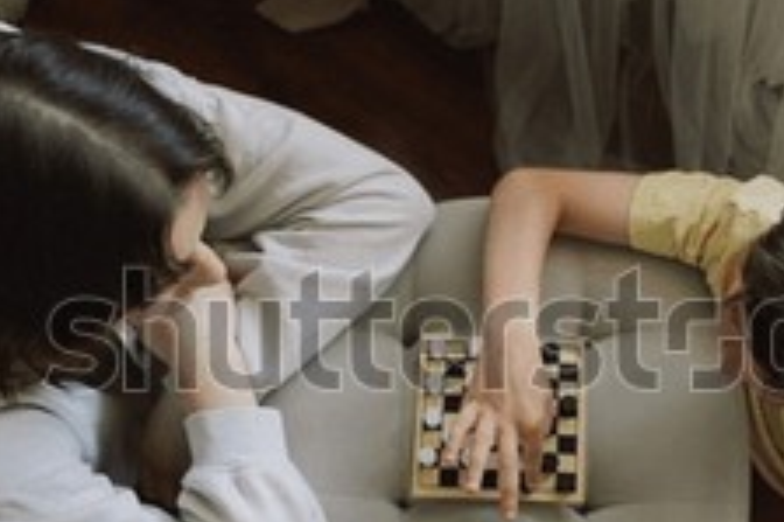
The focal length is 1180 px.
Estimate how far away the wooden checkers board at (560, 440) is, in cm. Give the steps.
Edge pixels: (412, 420), (587, 420)
True size ≈ 13.7 cm
Size in the image = 587 − 412 = 175 px
Distance from the camera = focal length × true size ÷ size in the image = 1180 × 13.7 ÷ 175 = 92.4 cm
